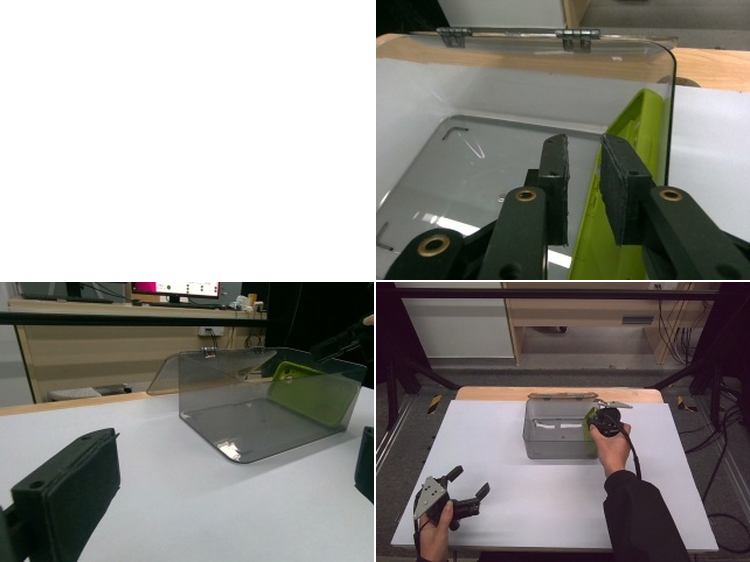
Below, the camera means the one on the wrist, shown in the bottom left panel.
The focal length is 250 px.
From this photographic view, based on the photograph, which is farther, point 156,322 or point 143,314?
point 143,314

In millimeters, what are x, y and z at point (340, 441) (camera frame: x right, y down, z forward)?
(218, 27, 341)

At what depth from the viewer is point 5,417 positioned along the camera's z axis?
0.38m

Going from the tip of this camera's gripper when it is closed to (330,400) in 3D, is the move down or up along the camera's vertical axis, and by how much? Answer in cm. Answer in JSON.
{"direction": "up", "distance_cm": 3.6}

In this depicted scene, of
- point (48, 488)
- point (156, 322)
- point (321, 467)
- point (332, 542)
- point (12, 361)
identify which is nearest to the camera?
point (48, 488)

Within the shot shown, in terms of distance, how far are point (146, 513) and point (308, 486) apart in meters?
0.16

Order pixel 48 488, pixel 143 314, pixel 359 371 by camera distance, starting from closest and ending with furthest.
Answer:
pixel 48 488
pixel 359 371
pixel 143 314

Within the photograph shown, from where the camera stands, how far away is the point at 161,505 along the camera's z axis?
22.9cm

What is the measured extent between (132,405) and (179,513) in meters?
0.26

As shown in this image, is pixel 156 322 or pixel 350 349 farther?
pixel 156 322

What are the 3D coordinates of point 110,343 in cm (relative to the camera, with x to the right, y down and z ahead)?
(-39.8, -41.5, 137.2)

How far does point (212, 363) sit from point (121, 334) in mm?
1103

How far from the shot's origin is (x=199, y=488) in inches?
9.89

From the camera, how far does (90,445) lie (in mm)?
85

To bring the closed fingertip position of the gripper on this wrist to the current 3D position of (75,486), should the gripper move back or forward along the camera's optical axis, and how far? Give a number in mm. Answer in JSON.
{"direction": "back", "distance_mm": 39}

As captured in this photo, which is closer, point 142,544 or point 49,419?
point 142,544

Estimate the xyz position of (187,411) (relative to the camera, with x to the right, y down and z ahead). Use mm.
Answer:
(2, -14, 368)

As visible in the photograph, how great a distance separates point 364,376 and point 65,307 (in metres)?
1.26

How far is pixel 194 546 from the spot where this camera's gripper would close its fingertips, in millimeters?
117

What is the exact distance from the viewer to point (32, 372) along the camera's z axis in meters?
1.27

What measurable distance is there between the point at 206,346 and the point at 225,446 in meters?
1.40

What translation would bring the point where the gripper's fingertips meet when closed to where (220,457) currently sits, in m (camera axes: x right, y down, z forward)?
(0.020, 0.035, 0.188)

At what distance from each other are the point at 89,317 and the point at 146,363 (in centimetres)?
53.4

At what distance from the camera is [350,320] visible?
1.01 metres

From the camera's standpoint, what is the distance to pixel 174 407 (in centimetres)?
43.7

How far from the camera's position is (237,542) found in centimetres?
19.2

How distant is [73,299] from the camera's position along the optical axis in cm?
140.3
